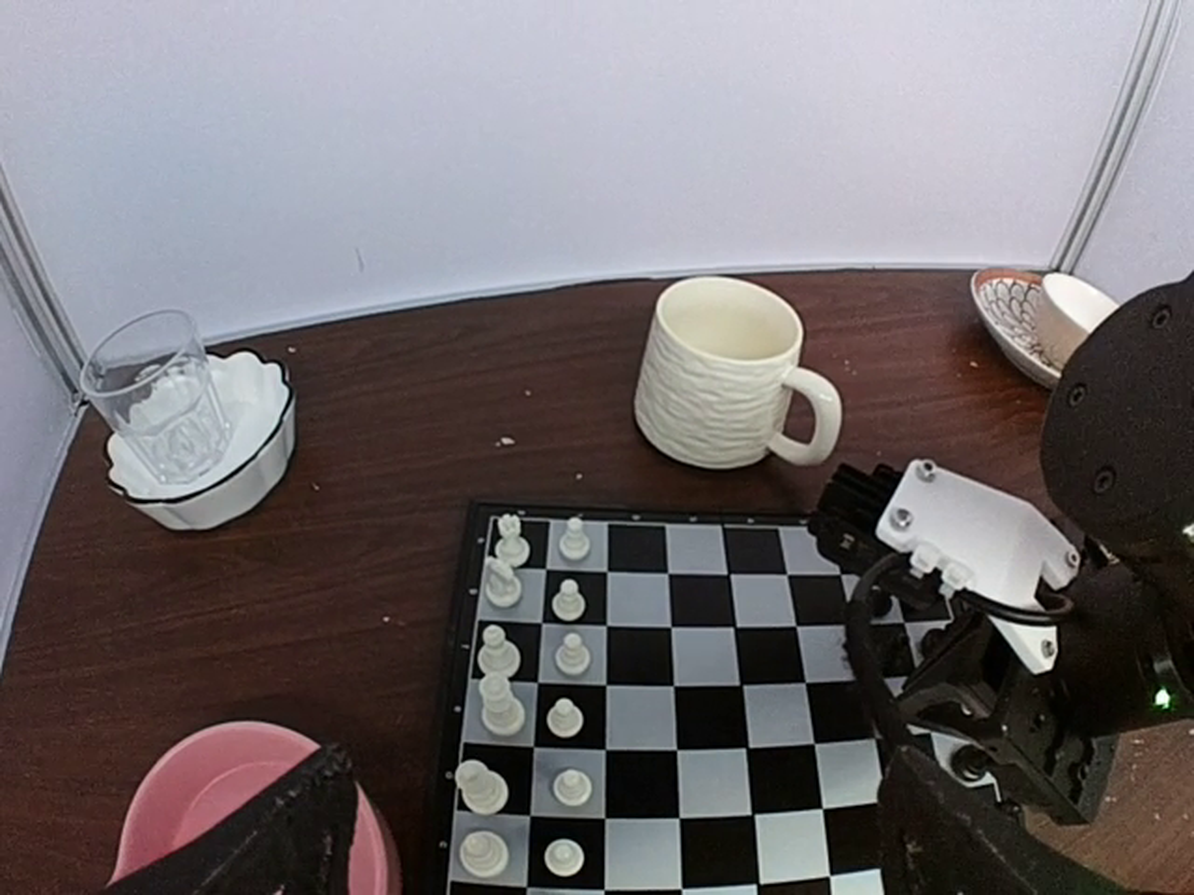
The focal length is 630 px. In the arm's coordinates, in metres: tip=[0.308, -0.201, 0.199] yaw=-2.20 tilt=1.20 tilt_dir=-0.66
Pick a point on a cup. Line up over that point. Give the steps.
Cup: at (722, 371)
Going straight down, the gripper lands at: (587, 892)
Gap right in the picture ≈ 0.063 m
Gap up in the picture ≈ 0.246 m
Picture right, in the arm's axes = (cos(yaw), sin(yaw)) = (cos(-2.20), sin(-2.20)) = (-0.589, -0.808)
Picture up, in the arm's axes = (-sin(yaw), cos(yaw)) = (0.808, -0.589)
Move = gap right × picture right + gap up × picture up = 0.063 × (-0.589, -0.808) + 0.246 × (0.808, -0.589) = (0.162, -0.196) m
Target = tip + move = (0.308, -0.201) + (0.162, -0.196) = (0.470, -0.397) m
Length of the move = √(0.162² + (-0.196)²) = 0.254 m
Lined up before moving (within 0.02 m)? 0.254 ≥ 0.02, so no
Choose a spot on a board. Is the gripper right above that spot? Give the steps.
Board: at (728, 750)
Going straight down, the gripper lands at: (587, 892)
Gap right in the picture ≈ 0.061 m
Gap up in the picture ≈ 0.063 m
Picture right, in the arm's axes = (cos(yaw), sin(yaw)) = (cos(-2.20), sin(-2.20)) = (-0.589, -0.808)
Picture up, in the arm's axes = (-sin(yaw), cos(yaw)) = (0.808, -0.589)
Move = gap right × picture right + gap up × picture up = 0.061 × (-0.589, -0.808) + 0.063 × (0.808, -0.589) = (0.015, -0.086) m
Target = tip + move = (0.308, -0.201) + (0.015, -0.086) = (0.323, -0.287) m
Length of the move = √(0.015² + (-0.086)²) = 0.087 m
Lined up (within 0.02 m)? 0.087 ≥ 0.02, so no
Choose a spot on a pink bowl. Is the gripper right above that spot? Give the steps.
Pink bowl: at (226, 763)
Going straight down, the gripper lands at: (587, 892)
Gap right in the picture ≈ -0.171 m
Gap up in the picture ≈ 0.034 m
Picture right, in the arm's axes = (cos(yaw), sin(yaw)) = (cos(-2.20), sin(-2.20)) = (-0.589, -0.808)
Picture up, in the arm's axes = (-sin(yaw), cos(yaw)) = (0.808, -0.589)
Move = gap right × picture right + gap up × picture up = -0.171 × (-0.589, -0.808) + 0.034 × (0.808, -0.589) = (0.128, 0.118) m
Target = tip + move = (0.308, -0.201) + (0.128, 0.118) = (0.436, -0.083) m
Length of the move = √(0.128² + 0.118²) = 0.174 m
Lined up (within 0.02 m)? 0.174 ≥ 0.02, so no
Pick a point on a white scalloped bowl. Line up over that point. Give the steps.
White scalloped bowl: at (254, 390)
Going straight down, the gripper lands at: (587, 892)
Gap right in the picture ≈ -0.243 m
Gap up in the picture ≈ 0.277 m
Picture right, in the arm's axes = (cos(yaw), sin(yaw)) = (cos(-2.20), sin(-2.20)) = (-0.589, -0.808)
Picture up, in the arm's axes = (-sin(yaw), cos(yaw)) = (0.808, -0.589)
Move = gap right × picture right + gap up × picture up = -0.243 × (-0.589, -0.808) + 0.277 × (0.808, -0.589) = (0.367, 0.033) m
Target = tip + move = (0.308, -0.201) + (0.367, 0.033) = (0.675, -0.168) m
Length of the move = √(0.367² + 0.033²) = 0.368 m
Lined up before moving (within 0.02 m)? 0.368 ≥ 0.02, so no
